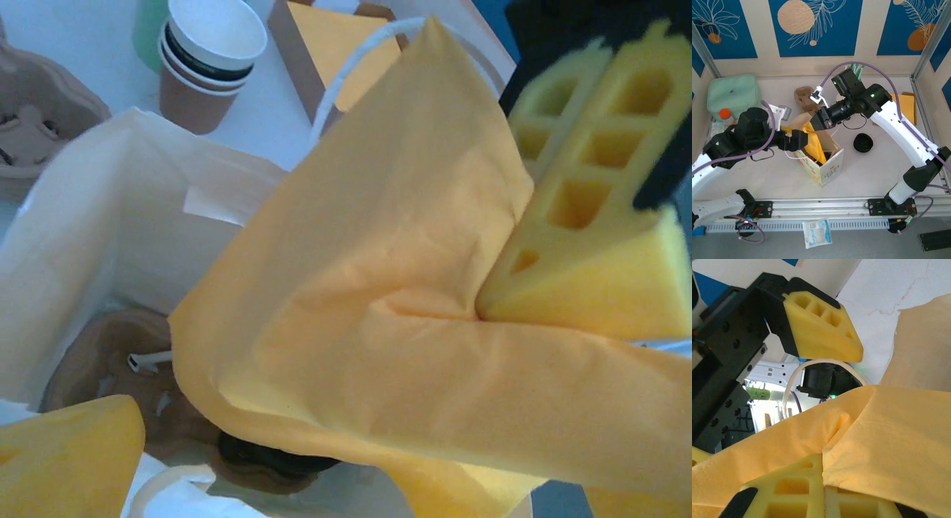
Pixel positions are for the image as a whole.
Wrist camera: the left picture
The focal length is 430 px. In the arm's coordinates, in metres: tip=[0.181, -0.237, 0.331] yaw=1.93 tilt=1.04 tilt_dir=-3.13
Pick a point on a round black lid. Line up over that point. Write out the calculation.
Round black lid: at (260, 459)
Spot straight below the gripper: (354, 415)
Error right in the picture ~ 0.055 m (as if seen from straight overhead; perspective puts the point's pixel left of the landing spot)
Error up in the picture ~ 0.004 m
Picture right, in the arm's axes = (cos(yaw), sin(yaw)) = (cos(1.93), sin(1.93)) = (-0.352, 0.936)
Picture up, in the arm's axes = (-sin(yaw), cos(yaw)) = (-0.936, -0.352)
Move = error right * picture right + error up * picture up = 0.055 * (-0.352, 0.936) + 0.004 * (-0.936, -0.352) = (-0.023, 0.050) m
New position = tip + move = (0.181, -0.237) + (-0.023, 0.050) = (0.158, -0.187) m
Length of the move = sqrt((-0.023)**2 + 0.050**2) = 0.055 m
Lined up before moving (within 0.02 m)? 0.055 >= 0.02, so no
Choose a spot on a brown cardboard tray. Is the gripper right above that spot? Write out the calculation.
Brown cardboard tray: at (97, 366)
Spot straight below the gripper: (354, 415)
Error right in the picture ~ -0.057 m
Error up in the picture ~ 0.067 m
Picture right, in the arm's axes = (cos(yaw), sin(yaw)) = (cos(1.93), sin(1.93)) = (-0.352, 0.936)
Picture up, in the arm's axes = (-sin(yaw), cos(yaw)) = (-0.936, -0.352)
Move = error right * picture right + error up * picture up = -0.057 * (-0.352, 0.936) + 0.067 * (-0.936, -0.352) = (-0.043, -0.077) m
New position = tip + move = (0.181, -0.237) + (-0.043, -0.077) = (0.138, -0.314) m
Length of the move = sqrt((-0.043)**2 + (-0.077)**2) = 0.088 m
Lined up (within 0.02 m)? 0.088 >= 0.02, so no
